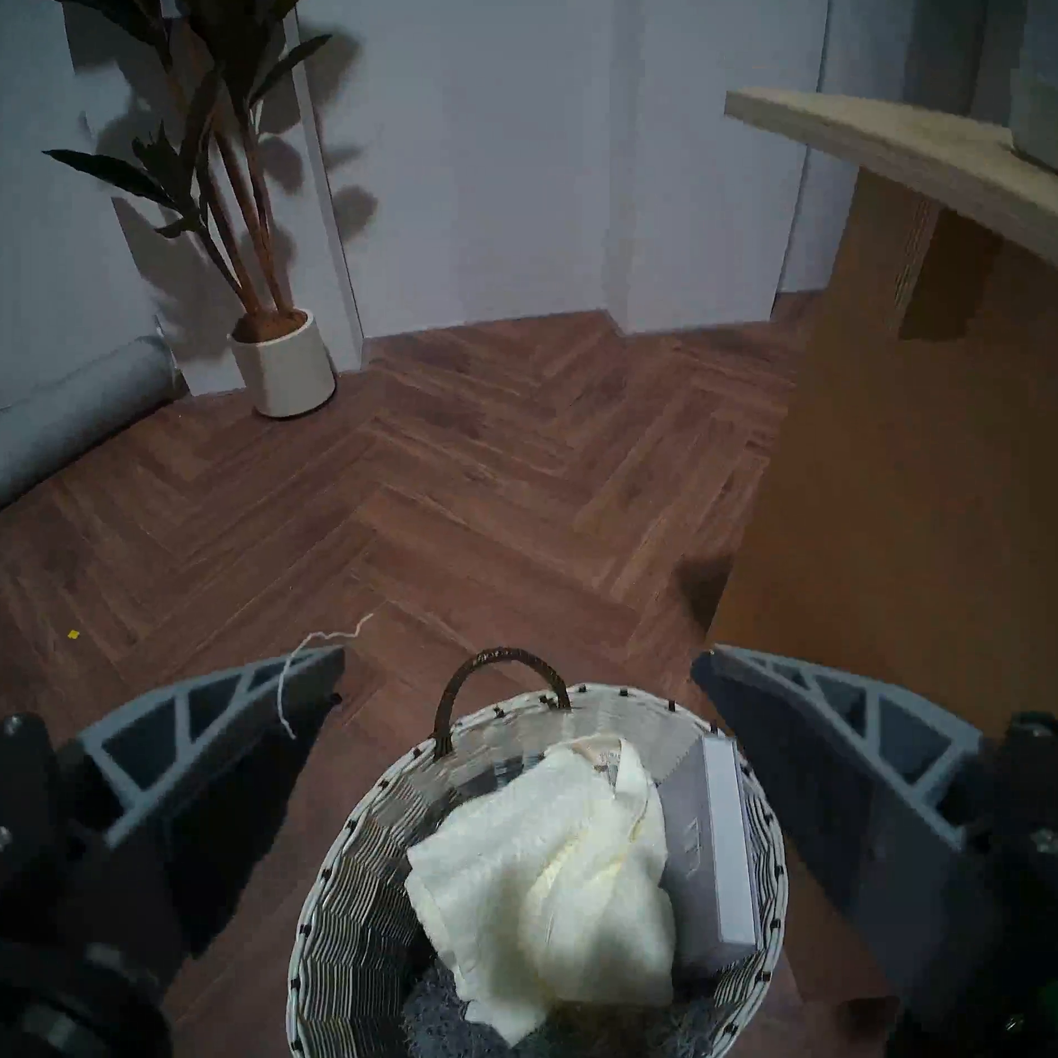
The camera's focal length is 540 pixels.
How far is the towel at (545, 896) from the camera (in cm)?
41.2
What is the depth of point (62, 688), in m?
0.815
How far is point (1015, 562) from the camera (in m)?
0.255
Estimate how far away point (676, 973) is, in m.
0.342
